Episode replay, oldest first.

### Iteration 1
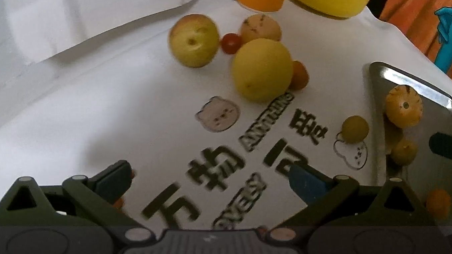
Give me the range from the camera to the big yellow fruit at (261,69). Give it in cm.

20.2 cm


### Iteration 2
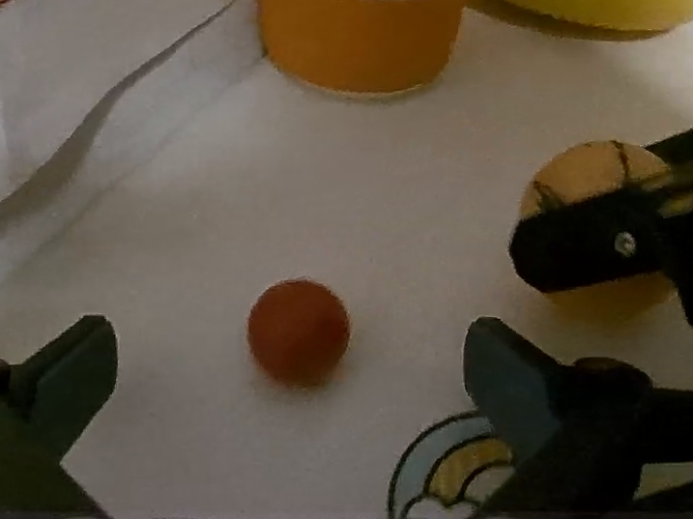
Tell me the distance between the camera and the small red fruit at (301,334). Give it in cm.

16.0 cm

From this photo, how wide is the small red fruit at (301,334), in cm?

2.4 cm

